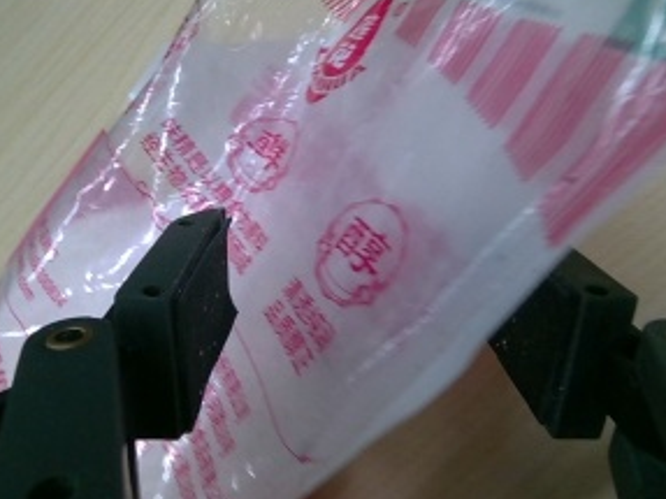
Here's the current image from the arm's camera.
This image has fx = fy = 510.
The camera is separated from the bag at (409, 145) by 88 mm.
Looking through the camera, the spot at (75, 142) is about 224 mm away.
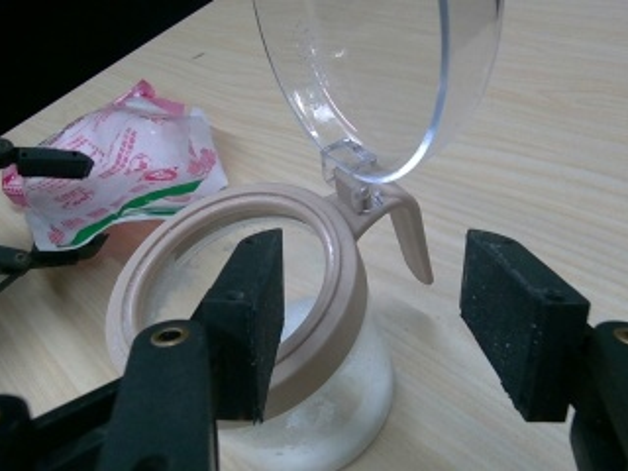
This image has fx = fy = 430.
The camera is separated from the spot at (95, 320) by 260 mm.
Looking through the camera, the bag at (126, 159) is about 286 mm away.
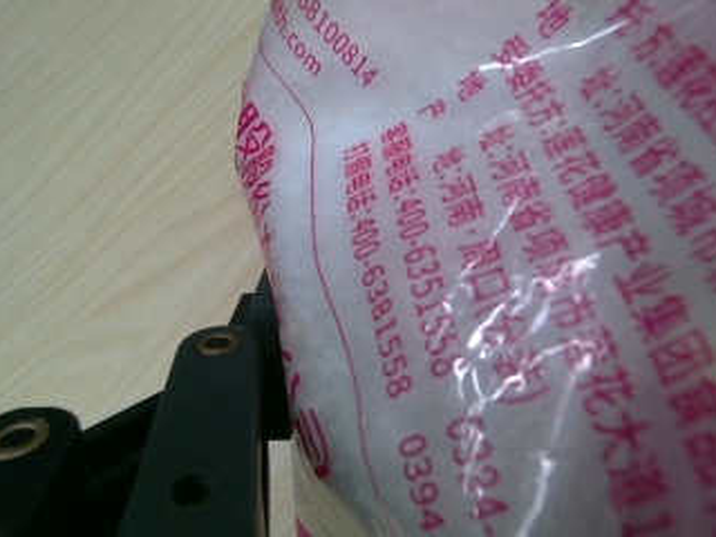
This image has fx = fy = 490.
The camera is separated from the bag at (560, 258) by 56 mm.
Looking through the camera, the spot at (198, 39) is about 239 mm away.
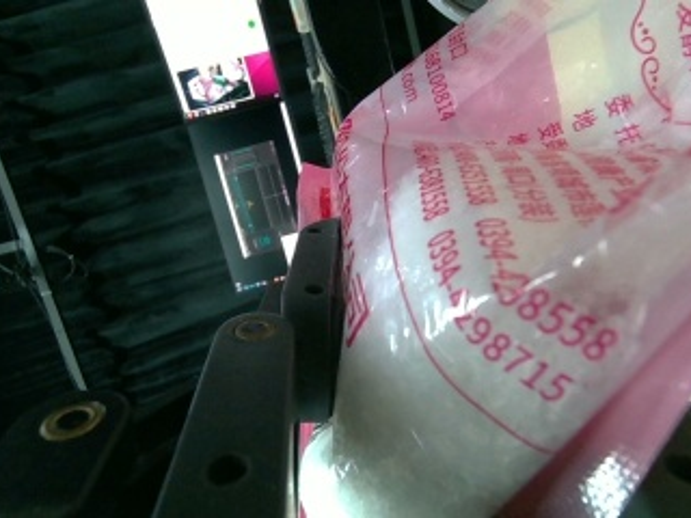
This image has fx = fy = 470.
The camera is separated from the spot at (439, 488) by 70 mm.
Looking through the camera, the spot at (478, 458) is about 65 mm away.
